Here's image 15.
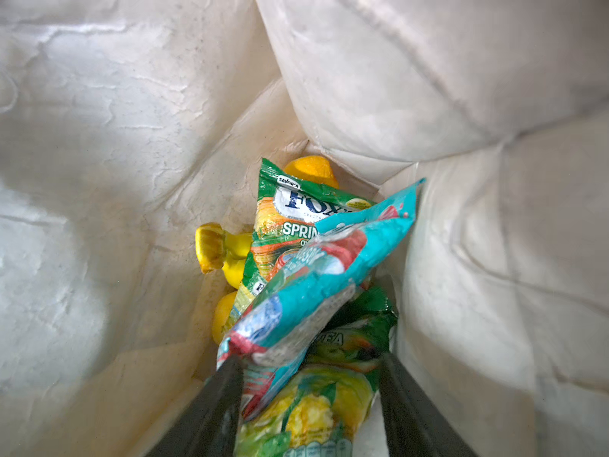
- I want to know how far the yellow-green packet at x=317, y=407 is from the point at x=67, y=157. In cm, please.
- roughly 16.1 centimeters
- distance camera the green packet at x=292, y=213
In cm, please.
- roughly 21.9 centimeters
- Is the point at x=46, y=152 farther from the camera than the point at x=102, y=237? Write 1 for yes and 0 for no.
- 0
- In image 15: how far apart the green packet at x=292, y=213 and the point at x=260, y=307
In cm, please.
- roughly 10.8 centimeters
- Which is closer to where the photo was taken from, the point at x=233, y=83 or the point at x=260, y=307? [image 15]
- the point at x=260, y=307
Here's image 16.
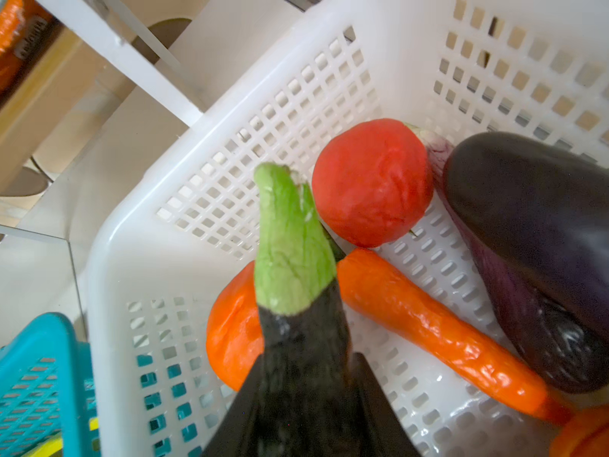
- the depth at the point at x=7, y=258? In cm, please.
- roughly 44.7 centimeters
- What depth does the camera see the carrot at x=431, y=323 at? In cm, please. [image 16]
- roughly 14.4 centimeters
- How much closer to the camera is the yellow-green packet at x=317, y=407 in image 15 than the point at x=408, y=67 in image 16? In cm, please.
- 3.6 centimeters
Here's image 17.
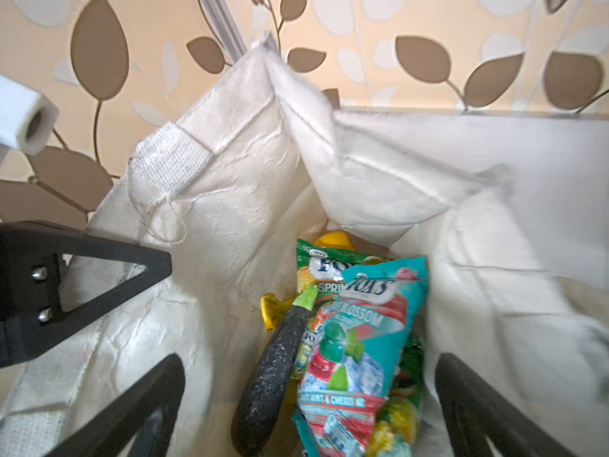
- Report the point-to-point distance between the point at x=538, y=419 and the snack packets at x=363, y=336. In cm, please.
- roughly 10.8 centimeters
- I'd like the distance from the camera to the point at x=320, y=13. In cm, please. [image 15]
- roughly 6.1 centimeters
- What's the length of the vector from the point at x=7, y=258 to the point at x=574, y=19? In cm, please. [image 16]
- roughly 70.6 centimeters
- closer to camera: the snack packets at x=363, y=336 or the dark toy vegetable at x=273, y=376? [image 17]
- the snack packets
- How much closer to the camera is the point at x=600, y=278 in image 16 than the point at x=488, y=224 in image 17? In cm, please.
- 3.9 centimeters
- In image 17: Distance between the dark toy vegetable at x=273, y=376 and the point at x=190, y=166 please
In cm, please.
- roughly 20.2 centimeters
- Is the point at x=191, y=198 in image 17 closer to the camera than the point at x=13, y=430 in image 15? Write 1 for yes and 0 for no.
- 0
